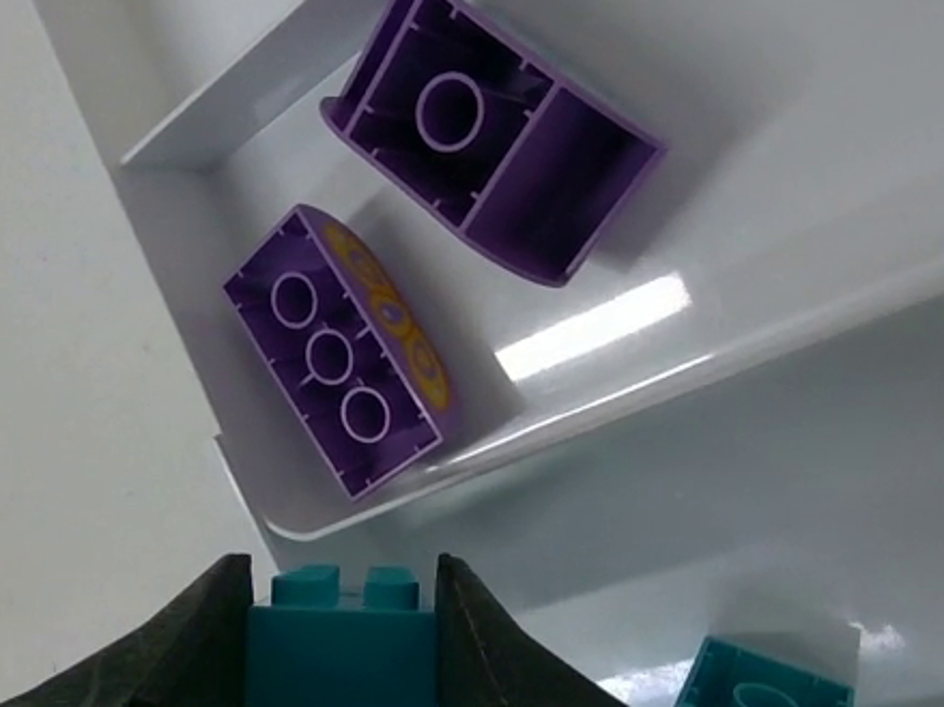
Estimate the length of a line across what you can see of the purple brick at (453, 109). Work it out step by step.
True size: about 5.8 cm
Edge pixels: (368, 45), (604, 224)
Apparent size = sqrt((604 - 368)^2 + (224 - 45)^2) = 296 px
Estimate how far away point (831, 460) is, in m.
0.169
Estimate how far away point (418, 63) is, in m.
0.150
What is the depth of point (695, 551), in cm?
18.8
